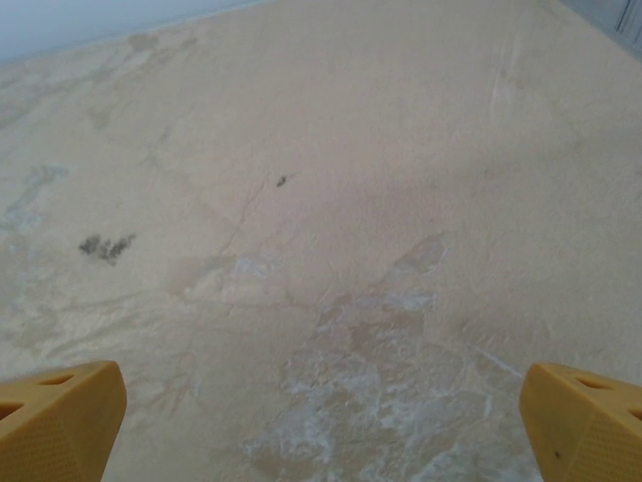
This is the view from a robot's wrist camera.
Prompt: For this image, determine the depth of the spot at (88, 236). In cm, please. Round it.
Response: 22 cm

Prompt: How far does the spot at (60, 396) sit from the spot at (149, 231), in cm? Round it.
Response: 15 cm

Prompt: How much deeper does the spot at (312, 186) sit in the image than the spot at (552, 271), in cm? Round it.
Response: 5 cm

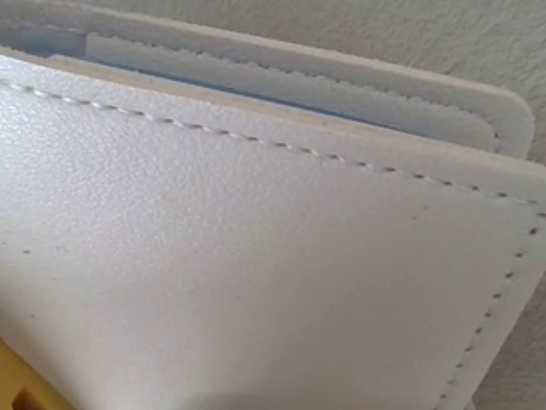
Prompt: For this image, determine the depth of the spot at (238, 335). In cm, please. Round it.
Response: 9 cm

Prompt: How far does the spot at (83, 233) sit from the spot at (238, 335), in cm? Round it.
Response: 2 cm

